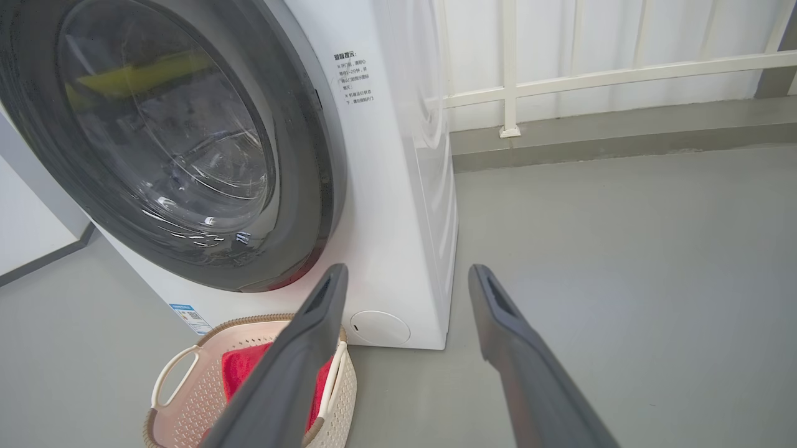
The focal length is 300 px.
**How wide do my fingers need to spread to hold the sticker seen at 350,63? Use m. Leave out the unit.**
0.031

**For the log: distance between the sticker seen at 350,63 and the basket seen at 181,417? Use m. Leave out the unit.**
0.561

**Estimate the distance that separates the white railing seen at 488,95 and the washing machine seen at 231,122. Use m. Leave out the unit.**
0.886

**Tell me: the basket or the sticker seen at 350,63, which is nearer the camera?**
sticker

